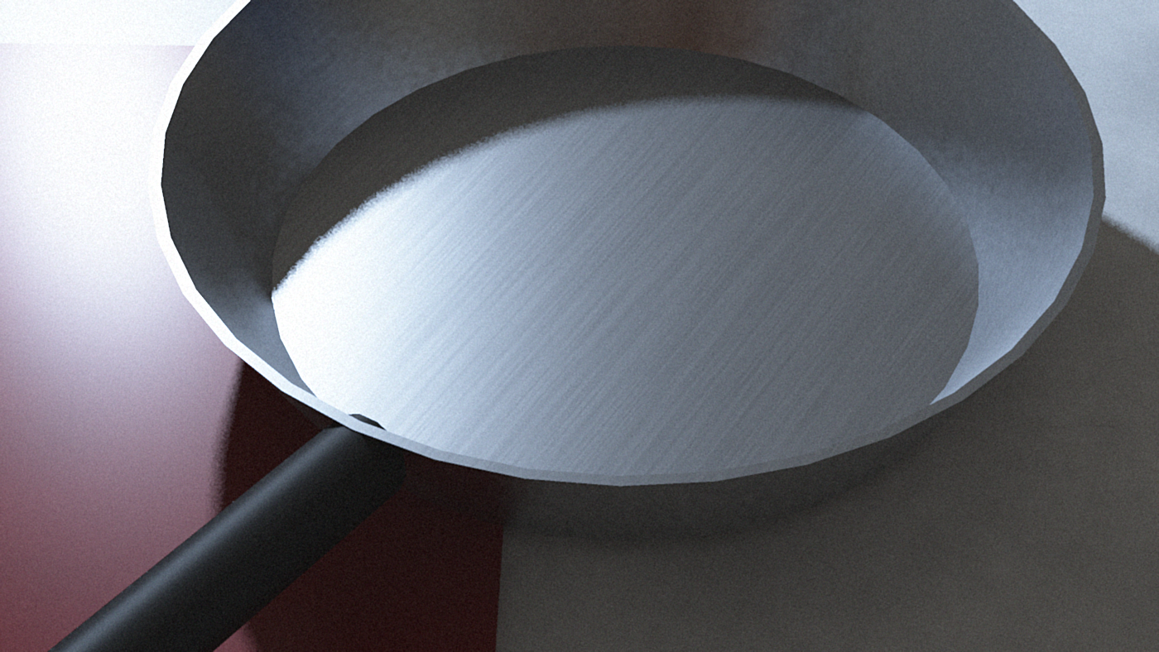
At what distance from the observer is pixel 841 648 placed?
0.585m

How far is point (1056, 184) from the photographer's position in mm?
650

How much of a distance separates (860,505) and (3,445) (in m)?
0.211

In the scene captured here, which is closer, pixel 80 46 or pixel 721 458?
pixel 721 458

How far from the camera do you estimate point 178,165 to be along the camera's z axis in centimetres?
64.6

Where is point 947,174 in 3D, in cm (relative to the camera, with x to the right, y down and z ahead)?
(10.0, -4.1, 69.5)

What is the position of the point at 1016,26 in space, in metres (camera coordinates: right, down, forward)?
(0.117, -0.080, 0.681)

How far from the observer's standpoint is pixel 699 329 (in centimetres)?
65.3

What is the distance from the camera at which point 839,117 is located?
28.19 inches

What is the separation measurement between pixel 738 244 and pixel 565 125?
0.068 meters

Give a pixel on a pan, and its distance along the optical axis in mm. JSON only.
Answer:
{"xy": [601, 259], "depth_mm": 673}

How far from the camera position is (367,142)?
0.709 meters

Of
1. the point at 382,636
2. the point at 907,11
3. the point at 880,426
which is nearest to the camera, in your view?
the point at 382,636

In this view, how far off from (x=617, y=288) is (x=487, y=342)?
3.9 cm

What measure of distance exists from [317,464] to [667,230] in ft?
0.514

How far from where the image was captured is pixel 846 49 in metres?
0.721

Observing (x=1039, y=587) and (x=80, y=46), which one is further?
(x=80, y=46)

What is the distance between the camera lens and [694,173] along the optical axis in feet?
2.291
